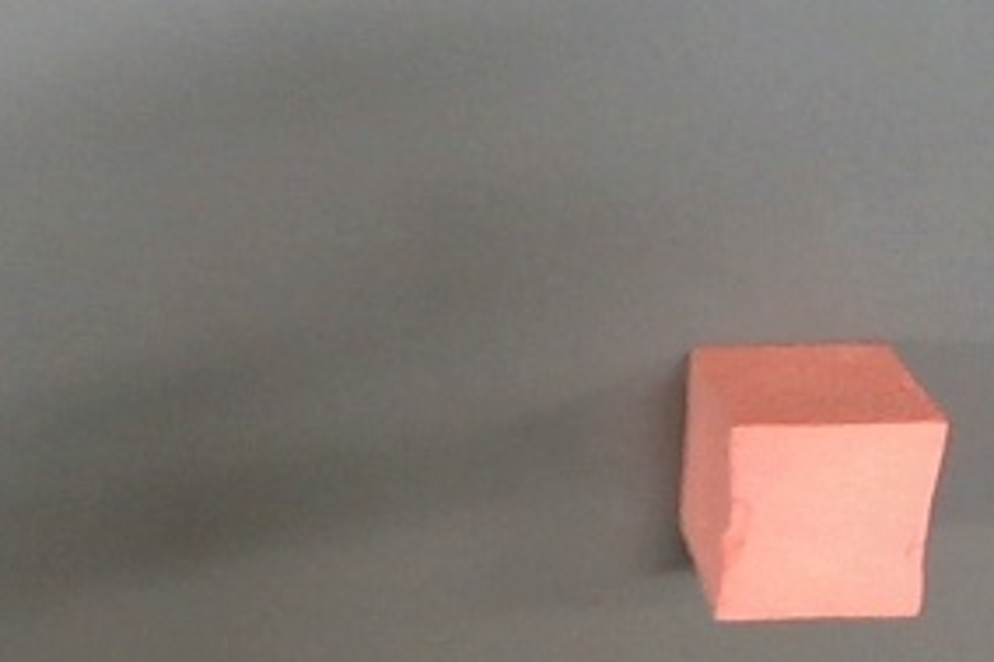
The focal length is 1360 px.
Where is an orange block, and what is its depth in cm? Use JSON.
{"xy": [813, 443], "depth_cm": 36.2}
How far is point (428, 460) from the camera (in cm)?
43.5
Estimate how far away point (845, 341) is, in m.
0.41
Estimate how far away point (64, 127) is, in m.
0.39
